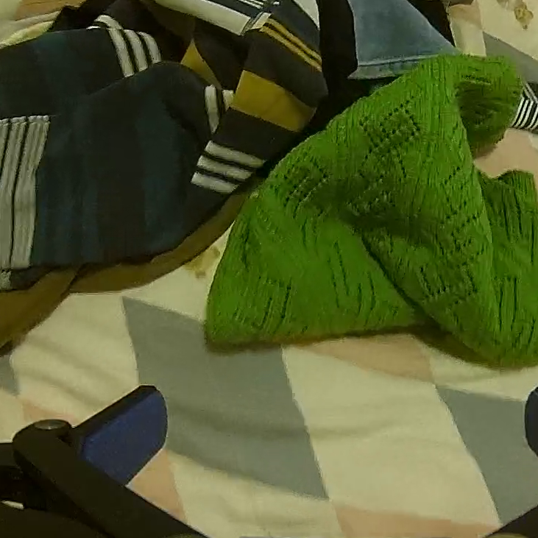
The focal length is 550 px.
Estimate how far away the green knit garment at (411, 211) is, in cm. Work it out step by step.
Actual size ≈ 21.8 cm
Opposite edges: (403, 328), (423, 63)
Size in the image = sqrt((423 - 403)^2 + (328 - 63)^2) = 266 px
Distance from the camera = focal length * actual size / size in the image = 550 * 21.8 / 266 = 45.1 cm
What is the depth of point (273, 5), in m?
0.389
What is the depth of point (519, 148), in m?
0.598
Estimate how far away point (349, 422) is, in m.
0.421
